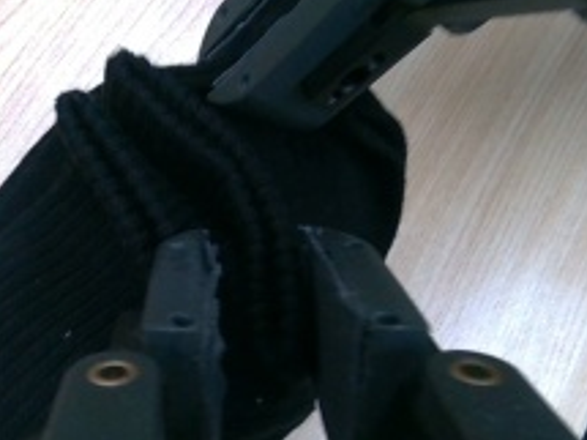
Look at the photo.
**Question:** Which has the lower depth value, the point at (137, 187) or the point at (312, 427)?
**Answer:** point at (137, 187)

**Question:** Distance of the black ribbed sock at (167, 206) relative to the point at (118, 403)? Give it in millimeters. Digits only.
**Answer:** 41

**Question:** Compare the point at (451, 206) with the point at (454, 405): which one is closer to the camera?
**Answer:** point at (454, 405)

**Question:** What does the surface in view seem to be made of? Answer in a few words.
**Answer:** Light wood or wood-look laminate

**Question:** Work out whether the black ribbed sock at (167, 206) or the point at (391, 329) is the more distant one.
**Answer:** black ribbed sock at (167, 206)

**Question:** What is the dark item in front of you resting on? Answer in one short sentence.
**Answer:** The black ribbed fabric is on a light wood-grain surface.

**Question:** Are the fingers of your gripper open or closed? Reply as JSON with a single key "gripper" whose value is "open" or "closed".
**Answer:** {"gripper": "open"}

